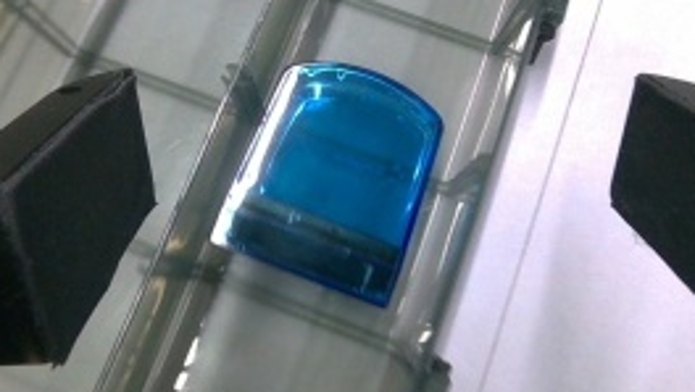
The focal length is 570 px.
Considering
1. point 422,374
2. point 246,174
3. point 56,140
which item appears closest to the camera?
point 56,140

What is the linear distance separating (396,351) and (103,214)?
4.09 inches

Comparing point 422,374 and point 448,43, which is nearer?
point 422,374

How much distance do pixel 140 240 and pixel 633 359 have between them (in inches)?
5.81

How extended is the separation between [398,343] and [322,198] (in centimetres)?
4.8

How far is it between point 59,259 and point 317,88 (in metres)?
0.10

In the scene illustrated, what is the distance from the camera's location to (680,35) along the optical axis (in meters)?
0.18

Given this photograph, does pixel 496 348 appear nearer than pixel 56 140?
No

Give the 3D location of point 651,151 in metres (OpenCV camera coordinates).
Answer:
(0.049, -0.007, 0.091)

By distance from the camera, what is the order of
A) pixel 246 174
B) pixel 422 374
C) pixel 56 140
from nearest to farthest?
pixel 56 140, pixel 422 374, pixel 246 174

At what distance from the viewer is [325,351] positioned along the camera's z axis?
0.17m

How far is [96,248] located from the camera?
8.3 cm

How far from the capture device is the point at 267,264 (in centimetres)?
15.6

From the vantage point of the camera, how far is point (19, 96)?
0.577ft

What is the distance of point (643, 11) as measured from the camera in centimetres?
18.6

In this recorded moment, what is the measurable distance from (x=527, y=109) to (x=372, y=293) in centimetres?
7.8

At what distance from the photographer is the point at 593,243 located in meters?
0.17

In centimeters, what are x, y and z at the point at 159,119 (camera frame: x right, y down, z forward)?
(-5.9, -2.4, 17.6)

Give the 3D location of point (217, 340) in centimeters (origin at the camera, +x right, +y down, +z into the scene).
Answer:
(-3.7, 4.1, 16.5)

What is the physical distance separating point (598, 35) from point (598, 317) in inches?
3.53

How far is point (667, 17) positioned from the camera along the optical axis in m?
0.19

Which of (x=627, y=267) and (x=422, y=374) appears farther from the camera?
(x=627, y=267)

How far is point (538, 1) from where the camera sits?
0.15 metres
